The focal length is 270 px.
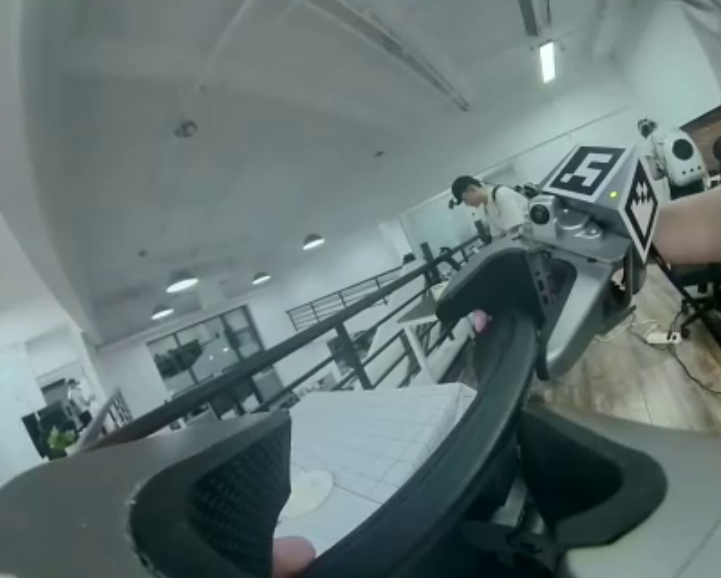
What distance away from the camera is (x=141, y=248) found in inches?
163.15

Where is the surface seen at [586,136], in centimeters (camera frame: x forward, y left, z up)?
(346.8, -398.7, 271.3)

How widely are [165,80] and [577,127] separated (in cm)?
596.3

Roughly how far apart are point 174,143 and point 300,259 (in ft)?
13.286

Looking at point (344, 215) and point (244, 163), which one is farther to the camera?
point (344, 215)

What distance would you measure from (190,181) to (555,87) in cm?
629.4

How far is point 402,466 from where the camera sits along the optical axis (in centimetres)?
58.8

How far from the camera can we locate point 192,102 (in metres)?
2.211

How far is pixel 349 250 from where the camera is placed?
241.66 inches

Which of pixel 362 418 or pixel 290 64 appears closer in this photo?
pixel 362 418

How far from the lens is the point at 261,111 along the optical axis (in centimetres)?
281.2

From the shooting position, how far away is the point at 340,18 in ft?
5.814

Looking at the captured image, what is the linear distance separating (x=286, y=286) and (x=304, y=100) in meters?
4.534

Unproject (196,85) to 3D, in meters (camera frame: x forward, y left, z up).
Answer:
(2.027, 1.615, 1.878)

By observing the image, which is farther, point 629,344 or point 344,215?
point 344,215

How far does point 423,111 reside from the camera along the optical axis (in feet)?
13.592

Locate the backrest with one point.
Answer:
[463, 421]

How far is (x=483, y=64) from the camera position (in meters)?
3.056
